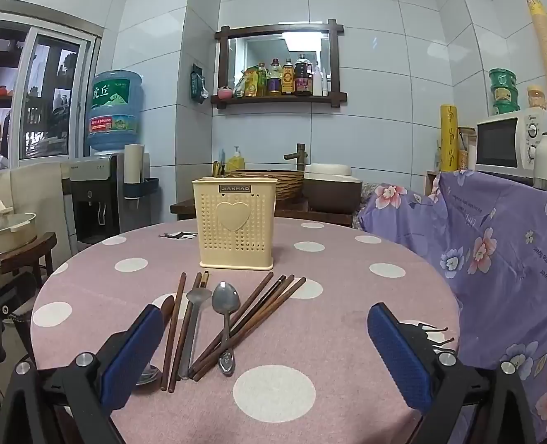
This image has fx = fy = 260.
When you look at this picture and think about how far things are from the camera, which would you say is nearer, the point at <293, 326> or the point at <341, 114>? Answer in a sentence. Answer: The point at <293, 326> is closer to the camera.
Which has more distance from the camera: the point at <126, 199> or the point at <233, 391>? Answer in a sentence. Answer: The point at <126, 199> is deeper.
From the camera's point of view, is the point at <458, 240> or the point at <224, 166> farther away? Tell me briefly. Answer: The point at <224, 166>.
